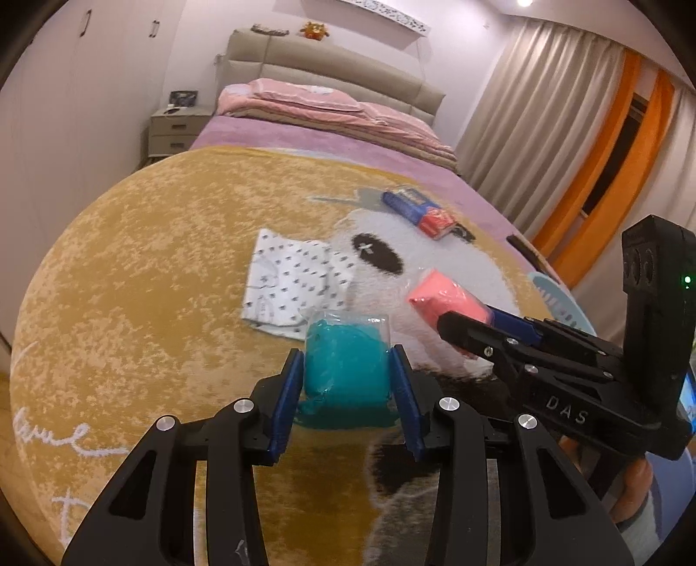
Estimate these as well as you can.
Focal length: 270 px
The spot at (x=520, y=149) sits 174.6 cm from the camera.
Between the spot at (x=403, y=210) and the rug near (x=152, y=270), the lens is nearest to the rug near (x=152, y=270).
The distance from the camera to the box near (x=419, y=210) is 30.9 cm.
